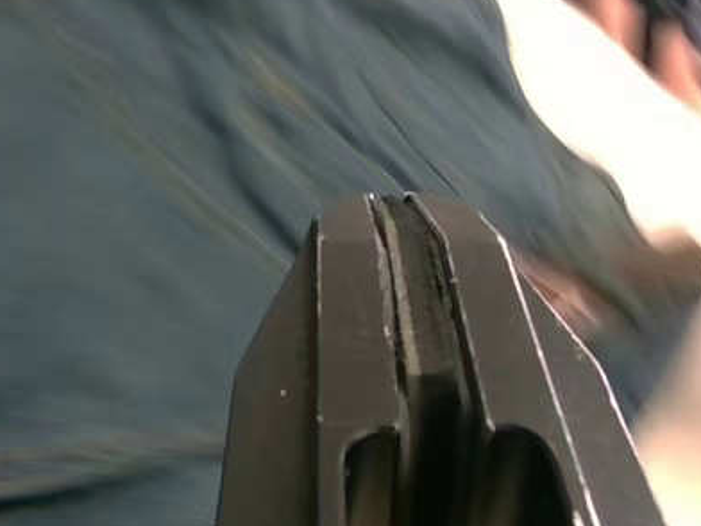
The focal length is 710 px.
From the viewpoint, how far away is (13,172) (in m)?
0.205

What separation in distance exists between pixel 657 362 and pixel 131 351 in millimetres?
258

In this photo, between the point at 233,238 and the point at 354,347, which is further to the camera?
the point at 233,238

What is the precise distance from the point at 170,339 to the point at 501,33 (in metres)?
0.388

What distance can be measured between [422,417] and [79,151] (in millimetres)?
192

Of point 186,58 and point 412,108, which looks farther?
point 412,108

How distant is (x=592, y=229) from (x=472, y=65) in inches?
5.10

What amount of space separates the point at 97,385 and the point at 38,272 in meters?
0.037

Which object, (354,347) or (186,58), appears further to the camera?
(186,58)

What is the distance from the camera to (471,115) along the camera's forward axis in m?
0.401

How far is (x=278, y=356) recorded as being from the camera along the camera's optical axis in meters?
0.066

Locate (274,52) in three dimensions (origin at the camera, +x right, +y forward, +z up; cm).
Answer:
(-3.5, 31.4, 9.5)

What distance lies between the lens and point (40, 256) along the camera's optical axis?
194 mm

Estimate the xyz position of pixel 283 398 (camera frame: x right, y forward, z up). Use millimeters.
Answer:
(-6, 62, -12)

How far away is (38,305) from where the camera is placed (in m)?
0.184

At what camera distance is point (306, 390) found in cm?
6.2

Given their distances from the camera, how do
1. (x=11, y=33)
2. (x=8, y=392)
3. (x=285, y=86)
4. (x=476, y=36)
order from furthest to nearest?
(x=476, y=36) → (x=285, y=86) → (x=11, y=33) → (x=8, y=392)

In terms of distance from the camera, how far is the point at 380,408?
5.9cm

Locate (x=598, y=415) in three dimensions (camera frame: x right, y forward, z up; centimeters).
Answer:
(2.2, 6.4, -1.3)

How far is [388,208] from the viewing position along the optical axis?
8.3 cm

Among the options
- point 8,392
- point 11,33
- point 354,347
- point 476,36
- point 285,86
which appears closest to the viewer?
point 354,347

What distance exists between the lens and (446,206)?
0.272 ft

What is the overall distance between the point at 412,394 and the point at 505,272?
18 millimetres
